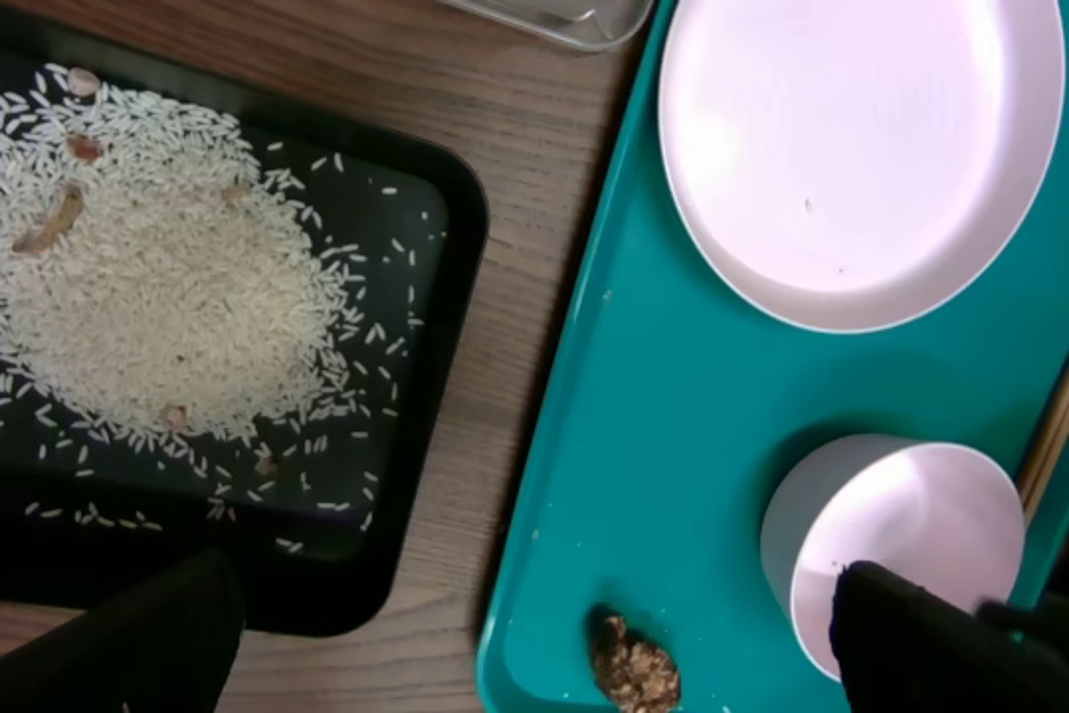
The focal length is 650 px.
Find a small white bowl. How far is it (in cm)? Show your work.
Pixel: (901, 504)
Endpoints: (772, 590), (1006, 478)
Apparent span = √((1006 − 772)² + (590 − 478)²) = 259 px
True span ≈ 11.7 cm
Depth = focal length × true span ÷ apparent span = 650 × 11.7 ÷ 259 = 29.4 cm
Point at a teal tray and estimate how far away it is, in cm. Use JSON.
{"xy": [699, 393], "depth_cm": 29.4}
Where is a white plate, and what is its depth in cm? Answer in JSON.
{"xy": [858, 115], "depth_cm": 27.8}
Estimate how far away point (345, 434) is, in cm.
26.5
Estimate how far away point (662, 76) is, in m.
0.24
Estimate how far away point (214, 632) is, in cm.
8.8
